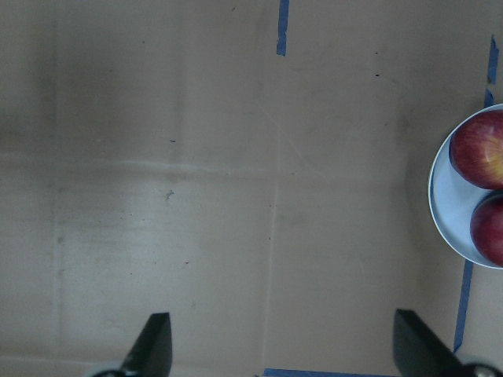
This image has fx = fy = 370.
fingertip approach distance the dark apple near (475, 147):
0.194 m
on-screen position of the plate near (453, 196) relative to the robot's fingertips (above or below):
above
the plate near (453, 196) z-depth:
0.401 m
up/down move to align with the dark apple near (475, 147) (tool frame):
up: 0.078 m
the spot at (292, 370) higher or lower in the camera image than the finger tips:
lower
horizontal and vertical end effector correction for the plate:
right: 0.206 m; up: 0.025 m
